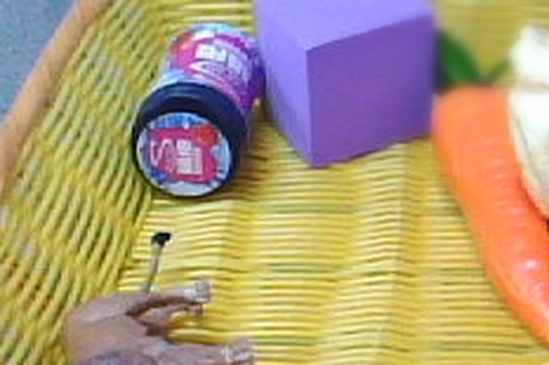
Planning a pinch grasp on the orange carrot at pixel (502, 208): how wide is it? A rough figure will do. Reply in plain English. Around 3 centimetres across.
